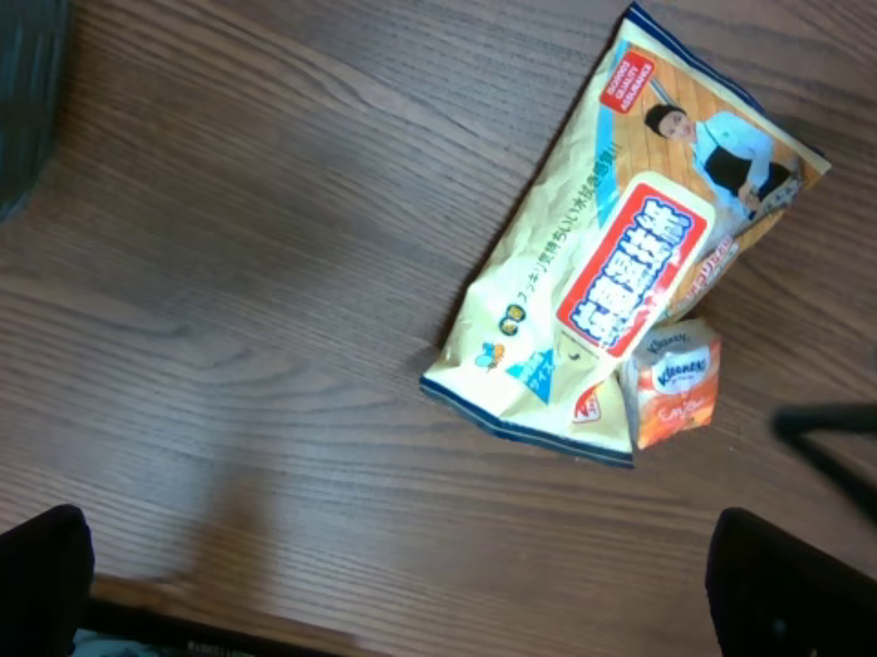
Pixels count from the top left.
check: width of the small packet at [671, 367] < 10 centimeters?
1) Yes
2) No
1
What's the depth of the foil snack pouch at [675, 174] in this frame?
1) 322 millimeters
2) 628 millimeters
1
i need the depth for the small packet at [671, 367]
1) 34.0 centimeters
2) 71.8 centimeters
1
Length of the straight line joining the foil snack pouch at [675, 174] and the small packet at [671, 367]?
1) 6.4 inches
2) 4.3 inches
2
